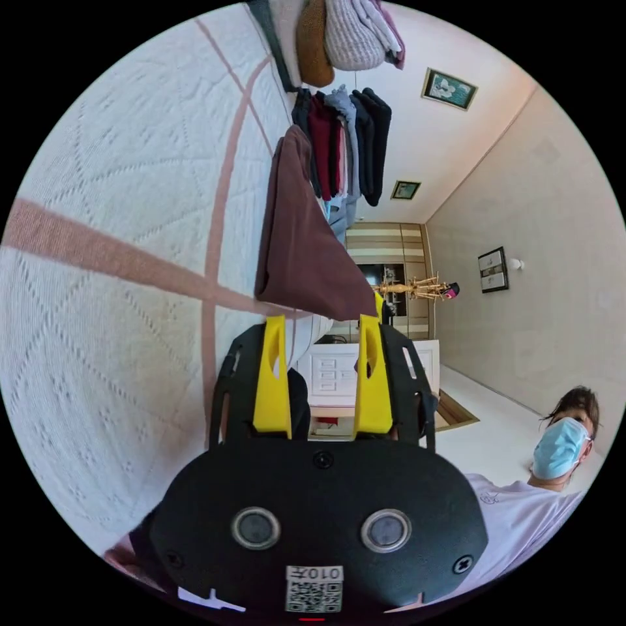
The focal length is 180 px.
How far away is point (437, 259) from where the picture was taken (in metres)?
3.208

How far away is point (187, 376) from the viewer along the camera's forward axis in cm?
7.6

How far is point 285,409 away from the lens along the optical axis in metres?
0.068

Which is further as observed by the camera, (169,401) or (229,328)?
(229,328)

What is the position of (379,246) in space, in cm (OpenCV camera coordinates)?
(145.5, -166.4, 379.1)

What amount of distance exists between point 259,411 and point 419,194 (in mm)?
3708

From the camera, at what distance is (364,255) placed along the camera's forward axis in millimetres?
3882

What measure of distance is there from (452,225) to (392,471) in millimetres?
3874

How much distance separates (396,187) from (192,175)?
3.395m

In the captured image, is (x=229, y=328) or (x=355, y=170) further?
(x=355, y=170)

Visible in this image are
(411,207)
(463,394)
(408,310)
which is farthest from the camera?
(408,310)

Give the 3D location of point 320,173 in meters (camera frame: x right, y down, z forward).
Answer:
(0.013, -0.379, 0.385)

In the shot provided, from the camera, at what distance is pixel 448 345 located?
2.977 metres

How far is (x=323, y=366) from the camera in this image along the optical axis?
2.486 m

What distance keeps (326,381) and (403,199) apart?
132.76 inches

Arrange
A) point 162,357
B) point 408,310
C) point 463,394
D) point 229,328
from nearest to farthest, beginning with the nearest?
point 162,357, point 229,328, point 463,394, point 408,310

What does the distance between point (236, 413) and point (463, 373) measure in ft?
11.716

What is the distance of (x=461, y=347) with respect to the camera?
254.0 cm

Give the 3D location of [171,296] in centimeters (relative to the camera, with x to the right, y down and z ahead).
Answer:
(-6.7, -1.1, 6.9)

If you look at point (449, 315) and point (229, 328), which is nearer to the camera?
point (229, 328)

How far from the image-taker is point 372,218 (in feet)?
11.668

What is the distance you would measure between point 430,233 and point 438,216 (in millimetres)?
521

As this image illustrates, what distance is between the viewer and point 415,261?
3673mm
